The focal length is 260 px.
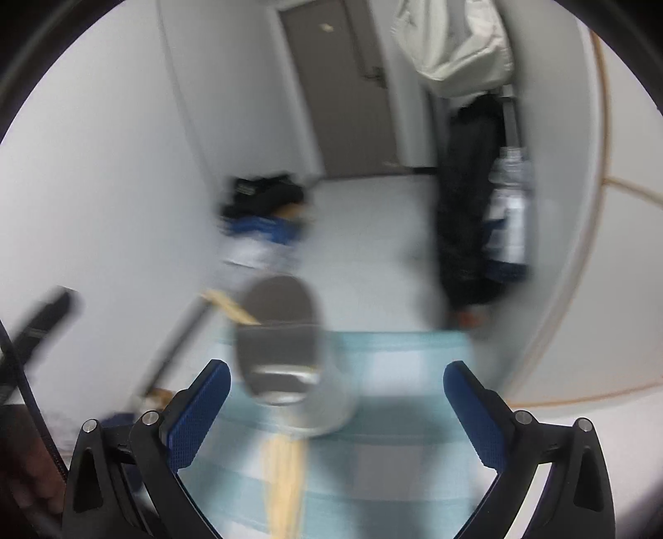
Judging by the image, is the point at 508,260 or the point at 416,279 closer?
the point at 508,260

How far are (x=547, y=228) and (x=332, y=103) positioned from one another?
2396 mm

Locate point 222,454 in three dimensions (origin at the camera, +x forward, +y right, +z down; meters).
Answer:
(0.285, -0.168, 0.240)

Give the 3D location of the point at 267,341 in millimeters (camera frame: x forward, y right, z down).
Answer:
(269, -78, 58)

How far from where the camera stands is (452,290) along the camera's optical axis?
20.09 inches

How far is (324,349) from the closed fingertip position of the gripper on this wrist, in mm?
113

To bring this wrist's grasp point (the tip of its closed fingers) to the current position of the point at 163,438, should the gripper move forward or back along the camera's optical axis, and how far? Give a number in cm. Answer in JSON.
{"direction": "back", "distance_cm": 7.5}

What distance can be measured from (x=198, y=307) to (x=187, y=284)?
14.2cm

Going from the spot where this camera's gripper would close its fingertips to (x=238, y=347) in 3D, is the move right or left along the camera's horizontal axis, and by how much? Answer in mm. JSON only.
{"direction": "left", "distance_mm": 114}

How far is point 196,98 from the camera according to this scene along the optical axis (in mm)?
978

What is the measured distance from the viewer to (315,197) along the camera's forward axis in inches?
88.87

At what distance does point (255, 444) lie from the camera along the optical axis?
11.60 inches

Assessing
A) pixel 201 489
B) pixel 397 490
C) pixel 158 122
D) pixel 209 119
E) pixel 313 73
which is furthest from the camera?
pixel 313 73

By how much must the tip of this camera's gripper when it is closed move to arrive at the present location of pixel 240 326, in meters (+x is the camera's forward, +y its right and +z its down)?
(0.142, -0.112, 0.006)

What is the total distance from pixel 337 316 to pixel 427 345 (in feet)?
2.33

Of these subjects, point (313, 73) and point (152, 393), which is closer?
point (152, 393)

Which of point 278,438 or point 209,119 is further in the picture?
point 209,119

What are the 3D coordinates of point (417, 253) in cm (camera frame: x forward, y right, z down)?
(126.8, 40.4, -18.2)

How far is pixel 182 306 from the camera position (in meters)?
1.09

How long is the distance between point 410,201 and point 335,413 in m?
1.77

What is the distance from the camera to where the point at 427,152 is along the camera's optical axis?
2.06 metres

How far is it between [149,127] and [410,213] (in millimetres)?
1626

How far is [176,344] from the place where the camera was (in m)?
1.04

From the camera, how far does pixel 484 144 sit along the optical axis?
0.32 m

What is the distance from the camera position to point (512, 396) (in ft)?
1.38

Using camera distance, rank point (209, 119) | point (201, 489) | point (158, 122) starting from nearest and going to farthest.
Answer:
point (201, 489) < point (158, 122) < point (209, 119)

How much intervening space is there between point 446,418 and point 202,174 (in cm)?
147.1
